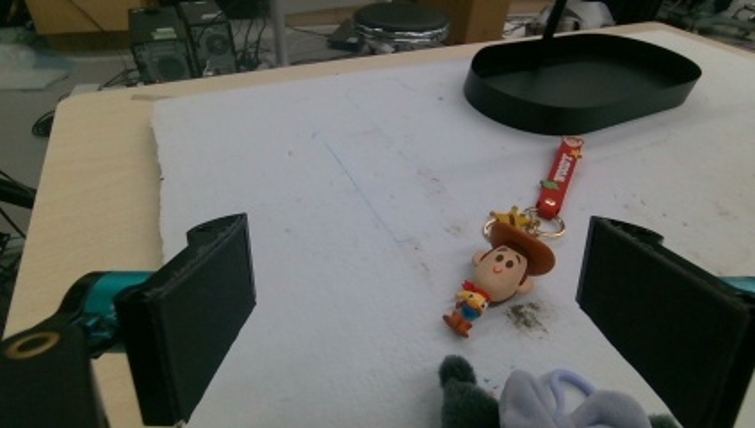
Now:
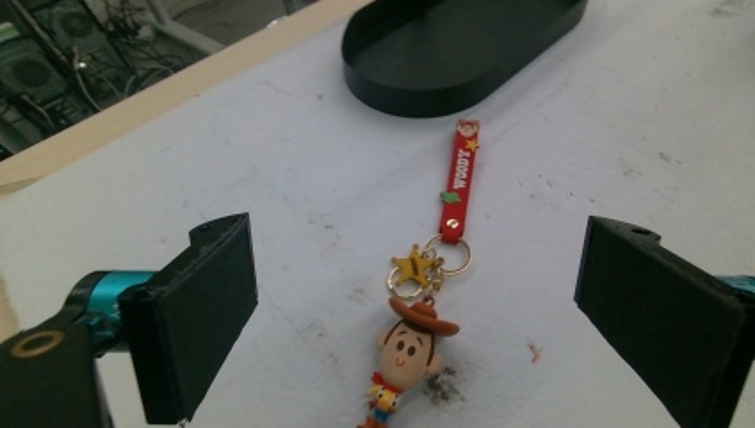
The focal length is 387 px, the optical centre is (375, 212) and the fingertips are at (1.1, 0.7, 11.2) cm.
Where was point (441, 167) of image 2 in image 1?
[541, 166]
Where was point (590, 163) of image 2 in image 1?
[684, 198]
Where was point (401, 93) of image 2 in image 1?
[517, 103]
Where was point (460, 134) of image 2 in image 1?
[565, 144]
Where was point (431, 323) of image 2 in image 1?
[533, 245]
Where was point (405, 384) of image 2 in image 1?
[497, 291]
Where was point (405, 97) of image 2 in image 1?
[519, 107]
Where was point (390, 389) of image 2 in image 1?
[481, 294]
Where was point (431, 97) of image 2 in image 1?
[542, 113]
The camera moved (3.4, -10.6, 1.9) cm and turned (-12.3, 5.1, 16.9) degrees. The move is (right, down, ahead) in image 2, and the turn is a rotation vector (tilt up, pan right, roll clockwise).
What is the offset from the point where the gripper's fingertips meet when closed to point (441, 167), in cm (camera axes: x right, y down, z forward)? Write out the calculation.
In image 1: (541, 166)
Lens distortion: small
Without the rotation = (541, 166) rotated by (12.3, -5.1, -16.9) degrees = (478, 38)
Parallax in y = 38 − 167 = -129 px
Pixels from centre = 38 − 212 = -174 px
Depth = (focal length × move down − pixels from centre × move ahead) ÷ parallax = (387 × (-10.6) − (-174) × 1.9) ÷ (-129) = (-4102.2 − (-330.6)) ÷ (-129) = -3771.6 ÷ (-129) = 29.2 cm
Right of the camera = (x − centre x) × depth ÷ focal length = (441 − 375) × 29.2 ÷ 387 = 5.0 cm
Down from the camera = (y − centre y) × depth ÷ focal length = (167 − 212) × 29.2 ÷ 387 = -3.4 cm
From the fingertips = (right, down, depth) − fingertips = (5.0, -3.4, 29.2) − (1.1, 0.7, 11.2) = (3.9, -4.1, 18.0) cm
Between the fingers? no
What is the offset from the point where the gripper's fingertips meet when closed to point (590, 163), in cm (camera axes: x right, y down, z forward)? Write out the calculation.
In image 1: (684, 198)
Lens distortion: small
Without the rotation = (684, 198) rotated by (12.3, -5.1, -16.9) degrees = (618, 33)
Parallax in y = 33 − 163 = -130 px
Pixels from centre = 33 − 212 = -179 px
Depth = (focal length × move down − pixels from centre × move ahead) ÷ parallax = (387 × (-10.6) − (-179) × 1.9) ÷ (-130) = (-4102.2 − (-340.1)) ÷ (-130) = -3762.1 ÷ (-130) = 28.9 cm
Right of the camera ≈ 16.2 cm
Down from the camera ≈ -3.7 cm
From the fingertips = (right, down, depth) − fingertips = (16.2, -3.7, 28.9) − (1.1, 0.7, 11.2) = (15.1, -4.4, 17.7) cm
Between the fingers? no
